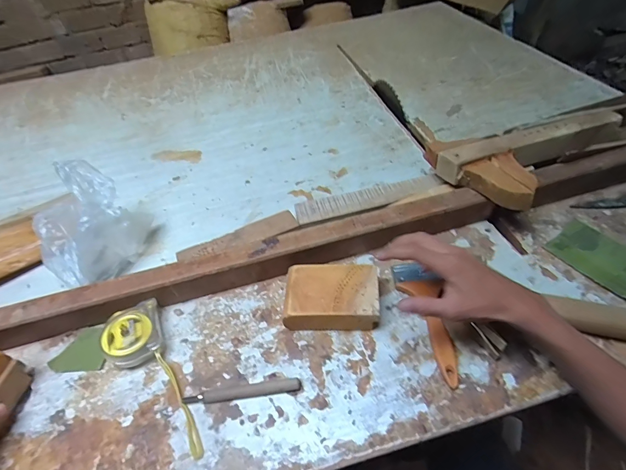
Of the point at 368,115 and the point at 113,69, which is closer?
the point at 368,115

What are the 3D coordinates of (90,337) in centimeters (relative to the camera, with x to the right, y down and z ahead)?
(-28.4, 13.1, 43.5)

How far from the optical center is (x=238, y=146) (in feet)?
2.35

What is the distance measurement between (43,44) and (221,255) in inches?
78.88

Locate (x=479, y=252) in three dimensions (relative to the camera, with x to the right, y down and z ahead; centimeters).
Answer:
(23.0, 2.5, 47.0)

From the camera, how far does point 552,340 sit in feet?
1.03

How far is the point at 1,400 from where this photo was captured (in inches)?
14.57

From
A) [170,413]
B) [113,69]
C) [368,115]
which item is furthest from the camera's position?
[113,69]

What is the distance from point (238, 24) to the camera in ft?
5.46

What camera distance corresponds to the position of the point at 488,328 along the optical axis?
14.11 inches

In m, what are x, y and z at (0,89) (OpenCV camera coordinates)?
(-0.953, -0.443, 1.042)

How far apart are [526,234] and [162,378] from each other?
0.51 m

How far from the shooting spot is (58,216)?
487 millimetres

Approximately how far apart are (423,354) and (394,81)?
0.78 m

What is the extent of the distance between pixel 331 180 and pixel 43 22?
1939 mm

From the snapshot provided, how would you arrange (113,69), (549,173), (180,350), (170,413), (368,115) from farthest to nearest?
1. (113,69)
2. (368,115)
3. (549,173)
4. (180,350)
5. (170,413)

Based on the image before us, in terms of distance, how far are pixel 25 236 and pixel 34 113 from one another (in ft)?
1.83

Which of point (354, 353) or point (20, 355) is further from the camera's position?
point (20, 355)

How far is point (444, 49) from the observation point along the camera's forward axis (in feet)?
3.62

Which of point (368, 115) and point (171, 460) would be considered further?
point (368, 115)

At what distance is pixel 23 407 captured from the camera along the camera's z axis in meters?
0.39

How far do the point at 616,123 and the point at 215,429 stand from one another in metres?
0.72

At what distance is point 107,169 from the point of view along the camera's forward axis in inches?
27.54
